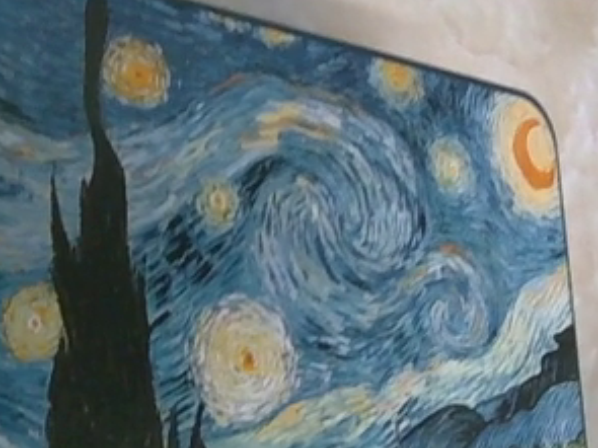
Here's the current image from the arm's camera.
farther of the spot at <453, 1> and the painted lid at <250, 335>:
spot at <453, 1>
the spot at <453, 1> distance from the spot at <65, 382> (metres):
0.260
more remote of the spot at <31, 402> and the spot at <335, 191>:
spot at <335, 191>
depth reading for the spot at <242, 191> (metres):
0.153
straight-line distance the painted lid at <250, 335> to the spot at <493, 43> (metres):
0.241
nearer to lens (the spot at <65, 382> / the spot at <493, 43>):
spot at <65, 382>
